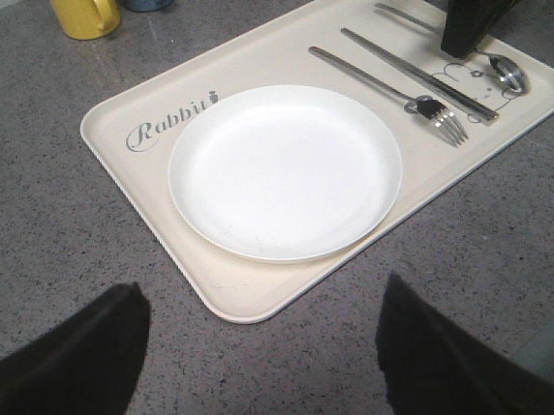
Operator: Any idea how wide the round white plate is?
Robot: About 18.1 cm
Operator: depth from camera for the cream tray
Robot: About 43.6 cm
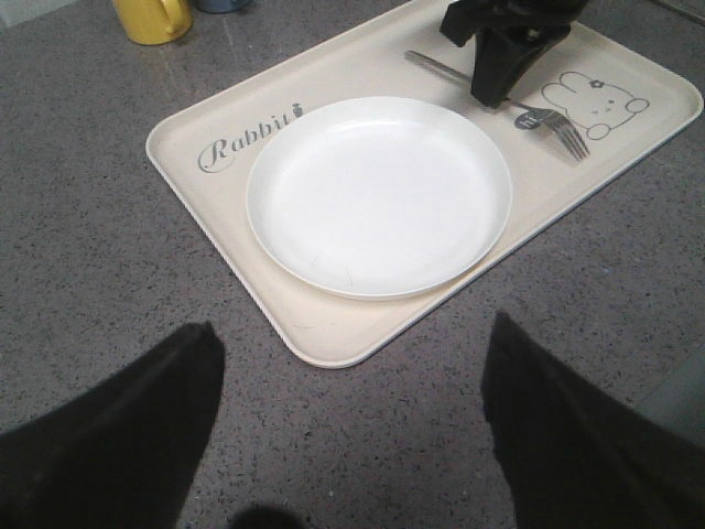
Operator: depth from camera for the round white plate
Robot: About 39.2 cm
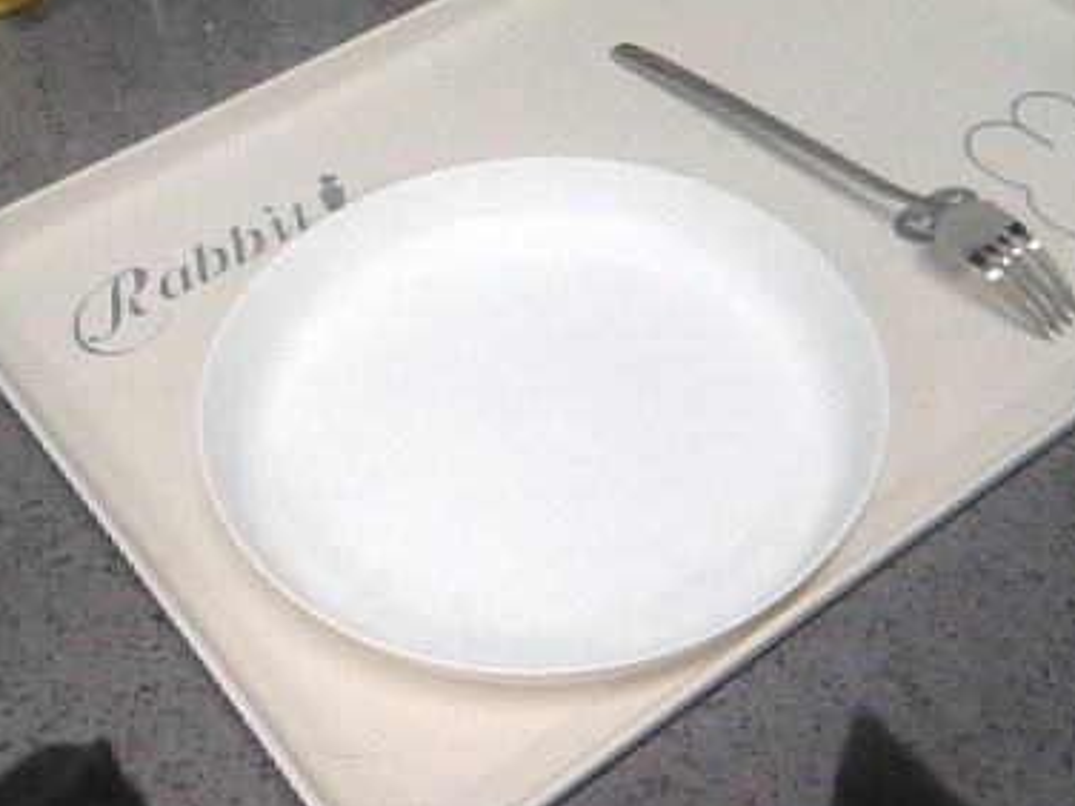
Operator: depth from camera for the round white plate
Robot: About 39.2 cm
